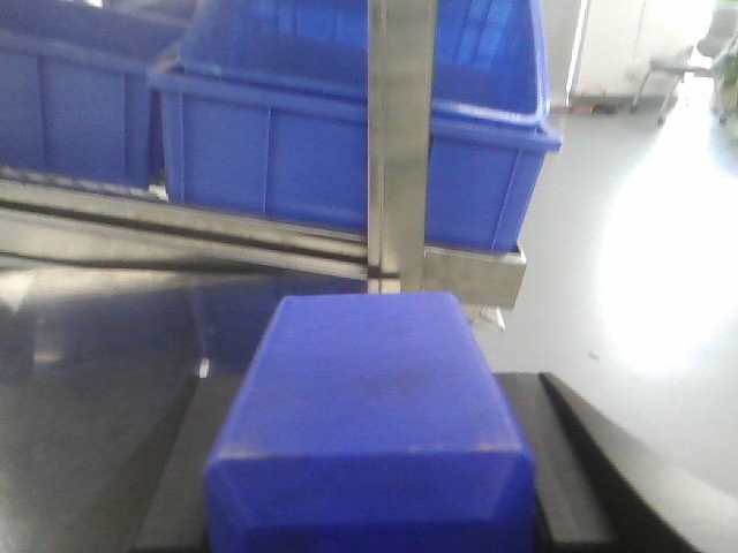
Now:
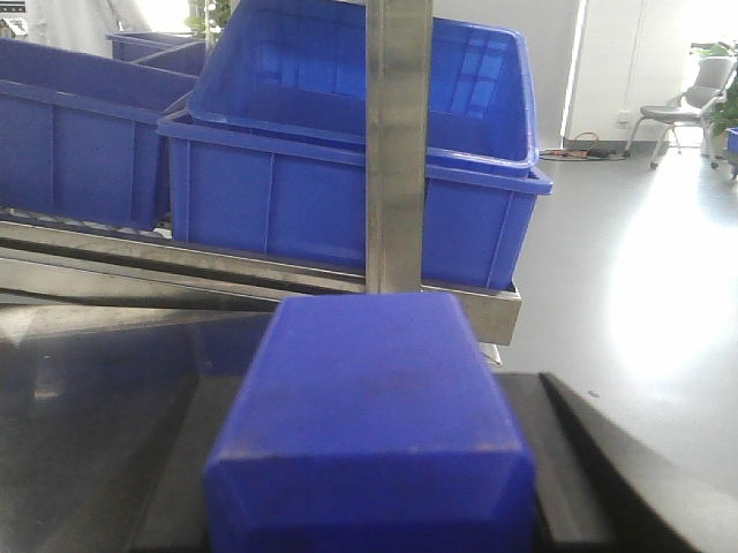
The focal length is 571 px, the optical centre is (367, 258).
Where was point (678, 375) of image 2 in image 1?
[678, 332]
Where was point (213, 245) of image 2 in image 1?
[210, 205]
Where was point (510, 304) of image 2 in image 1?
[514, 269]
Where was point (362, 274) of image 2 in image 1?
[364, 237]
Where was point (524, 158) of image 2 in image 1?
[533, 113]
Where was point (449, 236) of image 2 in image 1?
[453, 196]
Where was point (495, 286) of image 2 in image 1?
[500, 248]
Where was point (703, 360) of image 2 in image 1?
[704, 317]
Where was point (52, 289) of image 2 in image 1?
[45, 250]
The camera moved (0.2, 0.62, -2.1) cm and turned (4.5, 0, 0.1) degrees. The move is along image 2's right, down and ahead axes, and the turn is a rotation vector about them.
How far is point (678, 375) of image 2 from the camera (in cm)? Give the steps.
Same point in image 1: (678, 332)
Lens distortion: small
With the camera's turn undone = (678, 332) rotated by (-4.5, 0, -0.1) degrees = (682, 378)
Disparity in x = 682 − 678 = 4 px, too small to triangulate
Depth by eye ≈ 190.4 cm
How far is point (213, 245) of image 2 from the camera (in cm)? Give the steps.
Same point in image 1: (210, 205)
Lens distortion: small
With the camera's turn undone = (210, 205) rotated by (-4.5, 0, -0.1) degrees = (211, 250)
Disparity in y = 250 − 245 = 5 px, too small to triangulate
Depth by eye ≈ 76.8 cm
